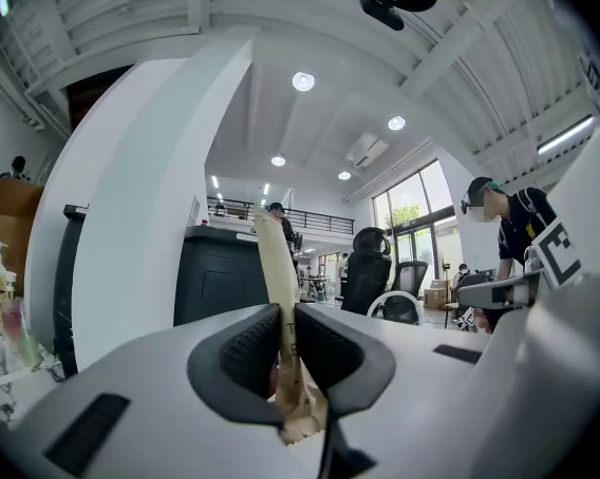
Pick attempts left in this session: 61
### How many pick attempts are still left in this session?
There are 61 pick attempts left in this session.

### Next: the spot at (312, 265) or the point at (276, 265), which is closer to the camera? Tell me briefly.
Going with the point at (276, 265).

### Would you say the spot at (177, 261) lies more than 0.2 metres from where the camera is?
Yes.

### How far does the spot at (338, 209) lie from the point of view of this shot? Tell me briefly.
Its depth is about 6.95 metres.

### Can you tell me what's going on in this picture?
A gripper with black fingers holds a long tan item in a bright, high-ceilinged room with office chairs, an upper railing and a person in a dark cap leaning over at the right.

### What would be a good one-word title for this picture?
Grasp

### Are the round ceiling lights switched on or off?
Switched on

